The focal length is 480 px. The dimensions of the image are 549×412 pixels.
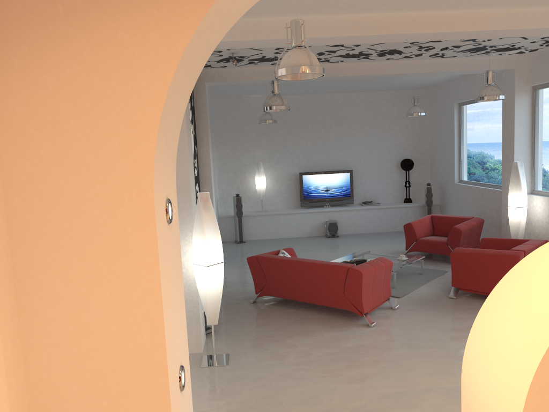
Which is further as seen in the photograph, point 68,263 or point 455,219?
point 455,219

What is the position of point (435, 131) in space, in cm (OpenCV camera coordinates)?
(401, -187, 1187)

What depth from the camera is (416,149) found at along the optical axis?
1228cm

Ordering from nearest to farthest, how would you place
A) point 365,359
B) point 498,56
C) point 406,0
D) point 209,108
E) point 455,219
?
point 406,0, point 365,359, point 498,56, point 455,219, point 209,108

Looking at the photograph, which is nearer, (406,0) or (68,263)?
(68,263)

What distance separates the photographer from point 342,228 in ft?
38.7

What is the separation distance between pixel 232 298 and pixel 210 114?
5.21 metres

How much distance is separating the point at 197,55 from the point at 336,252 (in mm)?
8319

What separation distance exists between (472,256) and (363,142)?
246 inches

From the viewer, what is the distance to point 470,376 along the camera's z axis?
2.21m

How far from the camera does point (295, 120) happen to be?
1203 cm

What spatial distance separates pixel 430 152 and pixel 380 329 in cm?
771

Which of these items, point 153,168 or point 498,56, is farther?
point 498,56

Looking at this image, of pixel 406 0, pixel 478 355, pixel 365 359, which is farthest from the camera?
pixel 365 359

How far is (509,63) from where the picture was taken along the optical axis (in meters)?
7.85

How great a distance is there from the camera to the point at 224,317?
6.30 m

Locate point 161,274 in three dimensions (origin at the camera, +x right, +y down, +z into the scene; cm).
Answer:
(-40, 25, 169)

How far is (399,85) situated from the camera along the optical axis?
35.8 ft

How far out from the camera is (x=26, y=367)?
168 centimetres

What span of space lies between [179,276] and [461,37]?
4.59m

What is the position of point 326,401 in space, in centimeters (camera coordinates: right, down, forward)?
(45, 168, 409)

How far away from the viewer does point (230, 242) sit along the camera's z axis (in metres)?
11.6

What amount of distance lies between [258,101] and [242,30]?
280 inches
